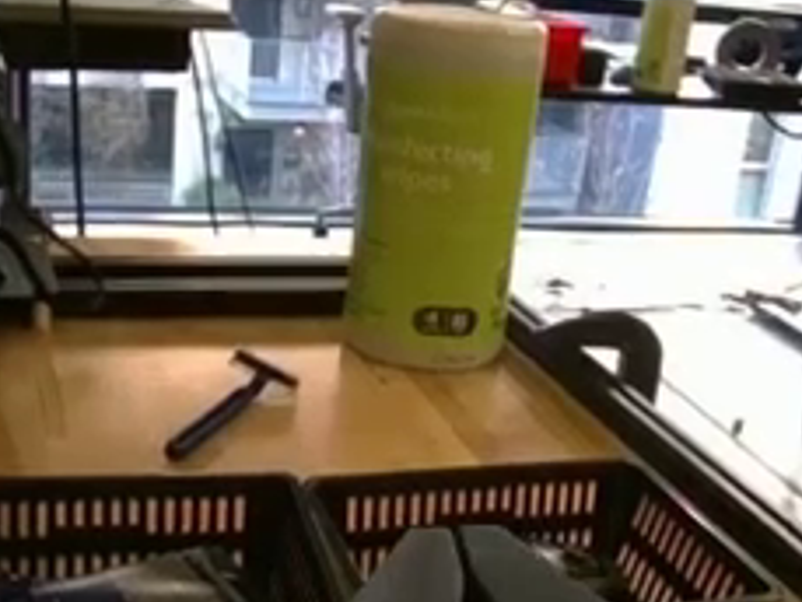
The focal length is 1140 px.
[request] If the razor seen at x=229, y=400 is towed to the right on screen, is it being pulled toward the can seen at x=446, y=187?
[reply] yes
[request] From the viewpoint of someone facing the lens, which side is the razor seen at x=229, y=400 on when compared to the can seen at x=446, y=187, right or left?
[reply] right
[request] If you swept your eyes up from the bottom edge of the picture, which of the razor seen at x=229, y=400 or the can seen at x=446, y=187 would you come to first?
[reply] the razor
